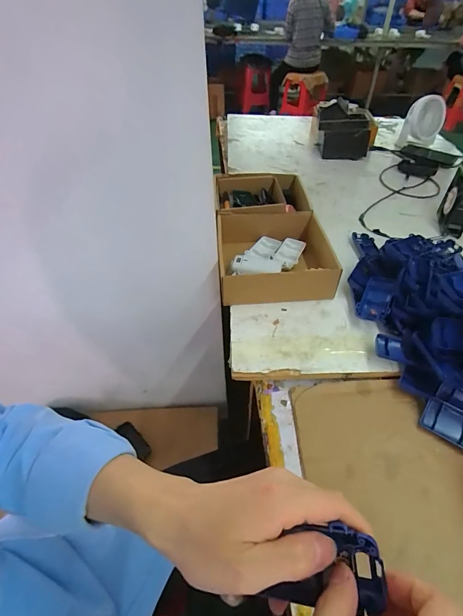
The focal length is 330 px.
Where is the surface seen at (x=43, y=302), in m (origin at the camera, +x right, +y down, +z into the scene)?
(-0.334, -0.011, 0.607)

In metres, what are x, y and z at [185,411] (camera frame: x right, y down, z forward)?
(-0.119, 0.277, 0.887)

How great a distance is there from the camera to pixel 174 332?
68.0 cm

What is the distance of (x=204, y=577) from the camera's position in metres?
0.208

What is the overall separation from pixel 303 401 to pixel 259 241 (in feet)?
1.158

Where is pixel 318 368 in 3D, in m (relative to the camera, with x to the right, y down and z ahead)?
(0.133, 0.090, 0.485)

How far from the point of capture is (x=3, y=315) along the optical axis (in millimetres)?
612

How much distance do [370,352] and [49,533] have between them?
1.613ft

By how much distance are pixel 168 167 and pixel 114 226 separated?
14.7 cm

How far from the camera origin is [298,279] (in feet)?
1.789

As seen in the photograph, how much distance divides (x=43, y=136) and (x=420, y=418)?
62.1cm

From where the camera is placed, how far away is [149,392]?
0.850 meters

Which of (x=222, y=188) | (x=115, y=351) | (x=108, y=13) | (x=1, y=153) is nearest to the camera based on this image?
(x=108, y=13)

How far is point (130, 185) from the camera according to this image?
1.522ft

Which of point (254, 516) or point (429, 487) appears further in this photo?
point (429, 487)

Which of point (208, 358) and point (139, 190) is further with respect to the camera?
point (208, 358)

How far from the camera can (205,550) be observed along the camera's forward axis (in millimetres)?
210

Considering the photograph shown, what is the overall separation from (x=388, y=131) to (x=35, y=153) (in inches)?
47.32

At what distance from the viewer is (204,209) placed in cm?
47.8

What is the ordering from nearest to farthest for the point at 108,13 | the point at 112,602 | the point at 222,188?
the point at 108,13 → the point at 112,602 → the point at 222,188

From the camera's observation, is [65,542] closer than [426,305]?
Yes

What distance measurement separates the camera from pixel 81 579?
0.383 m

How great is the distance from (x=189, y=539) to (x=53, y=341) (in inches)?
22.39
